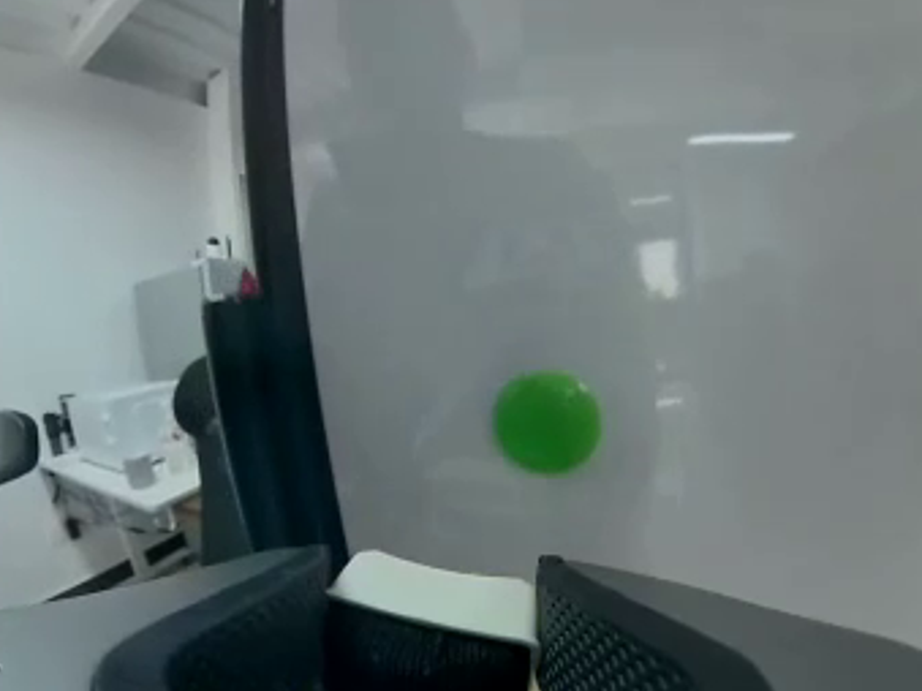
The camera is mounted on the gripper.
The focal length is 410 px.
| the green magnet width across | 3.0 cm. |
